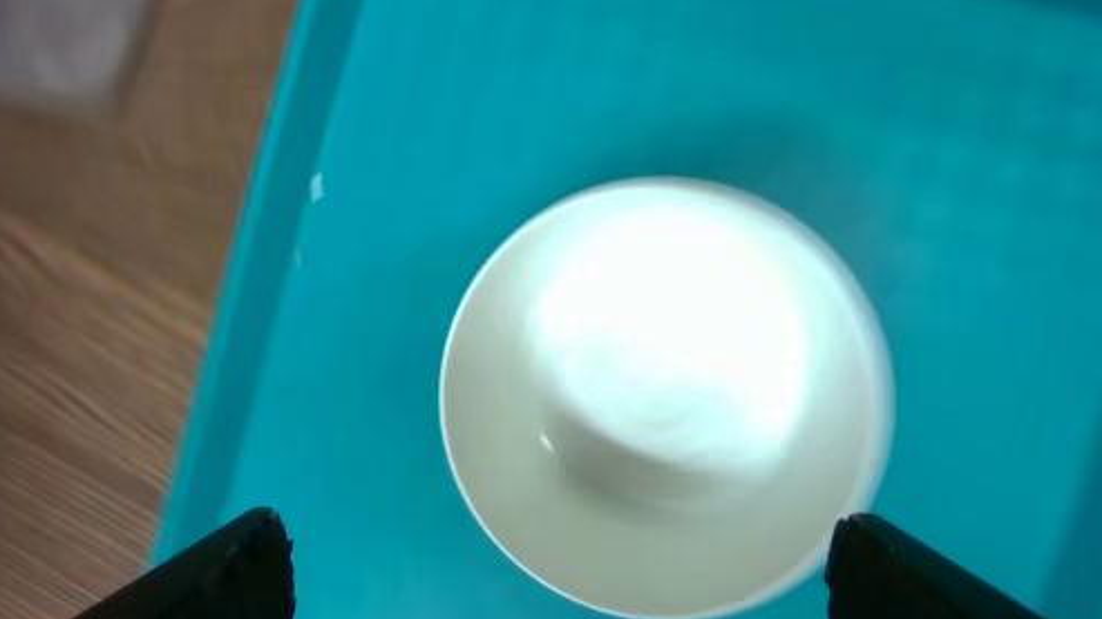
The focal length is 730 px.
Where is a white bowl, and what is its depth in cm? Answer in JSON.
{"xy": [667, 387], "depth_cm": 24.1}
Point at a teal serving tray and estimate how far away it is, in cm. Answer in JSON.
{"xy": [984, 94], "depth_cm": 22.9}
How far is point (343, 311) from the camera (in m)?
0.263
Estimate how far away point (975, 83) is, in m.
0.229
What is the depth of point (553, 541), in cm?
22.0
